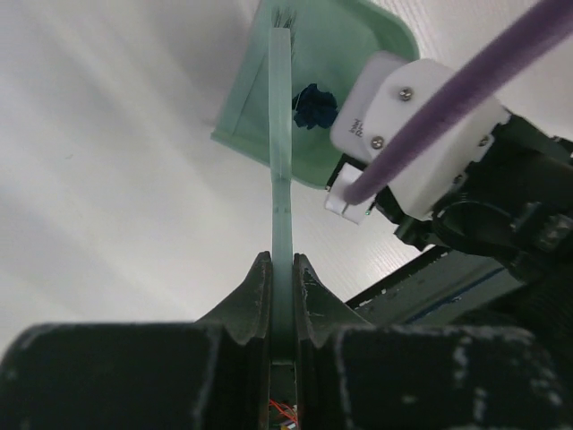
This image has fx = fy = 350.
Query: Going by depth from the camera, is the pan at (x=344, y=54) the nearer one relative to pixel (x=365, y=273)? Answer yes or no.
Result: Yes
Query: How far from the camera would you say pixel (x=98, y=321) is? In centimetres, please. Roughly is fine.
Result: 37 cm
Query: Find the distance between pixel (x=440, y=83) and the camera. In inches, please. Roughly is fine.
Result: 5 in
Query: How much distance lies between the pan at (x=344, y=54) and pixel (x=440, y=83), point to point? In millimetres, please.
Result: 178 mm
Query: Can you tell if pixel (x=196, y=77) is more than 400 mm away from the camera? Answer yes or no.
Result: No
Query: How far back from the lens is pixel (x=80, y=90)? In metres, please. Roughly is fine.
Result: 0.27 m
